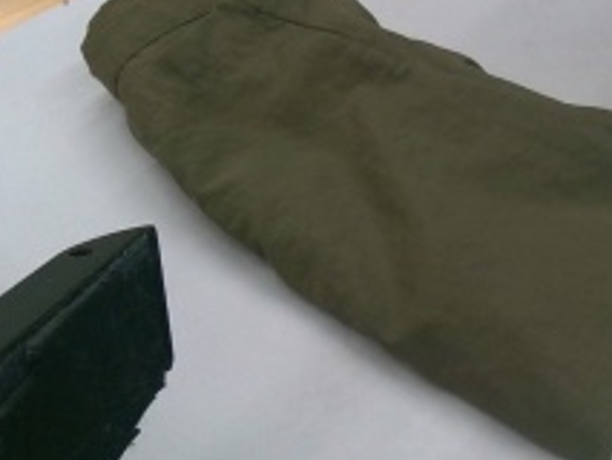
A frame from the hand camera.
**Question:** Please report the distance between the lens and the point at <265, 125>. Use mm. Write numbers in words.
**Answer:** Two hundred ninety-three millimetres

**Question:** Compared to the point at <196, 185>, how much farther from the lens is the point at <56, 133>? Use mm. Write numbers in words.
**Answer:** Sixty millimetres

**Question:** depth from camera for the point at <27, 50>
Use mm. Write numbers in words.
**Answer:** Three hundred seventy-six millimetres

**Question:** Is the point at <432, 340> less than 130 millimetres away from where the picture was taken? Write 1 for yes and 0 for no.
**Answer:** 0

